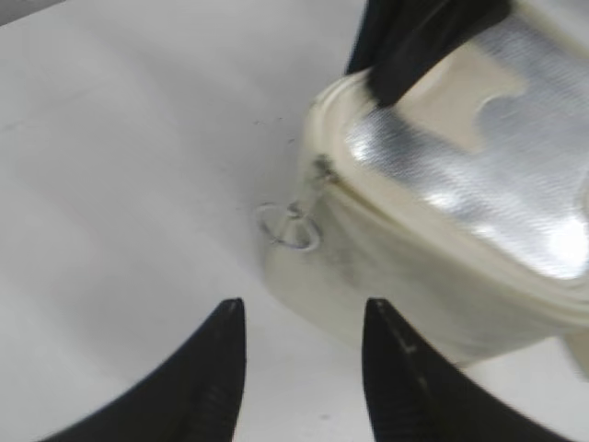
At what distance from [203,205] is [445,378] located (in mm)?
197

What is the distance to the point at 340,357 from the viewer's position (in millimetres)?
237

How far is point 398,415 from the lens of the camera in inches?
3.41

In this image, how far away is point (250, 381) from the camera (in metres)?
0.221

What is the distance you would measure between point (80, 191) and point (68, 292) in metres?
0.055

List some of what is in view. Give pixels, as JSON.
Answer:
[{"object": "zipper", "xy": [289, 226]}]

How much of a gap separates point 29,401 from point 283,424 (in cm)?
11.3

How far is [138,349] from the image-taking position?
0.710 ft

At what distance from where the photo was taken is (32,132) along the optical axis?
253 mm

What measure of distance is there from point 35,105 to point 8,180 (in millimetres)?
50

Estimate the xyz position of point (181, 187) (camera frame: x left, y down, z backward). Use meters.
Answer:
(0.066, -0.012, -0.258)

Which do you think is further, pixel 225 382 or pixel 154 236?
pixel 154 236

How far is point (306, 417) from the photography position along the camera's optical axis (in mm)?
221

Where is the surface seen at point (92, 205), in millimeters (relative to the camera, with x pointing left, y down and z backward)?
(110, -1, -243)

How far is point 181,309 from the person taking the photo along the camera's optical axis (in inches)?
9.03

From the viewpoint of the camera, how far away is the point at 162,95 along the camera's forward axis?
282 millimetres

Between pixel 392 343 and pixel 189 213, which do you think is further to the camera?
pixel 189 213

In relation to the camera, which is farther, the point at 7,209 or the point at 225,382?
the point at 7,209
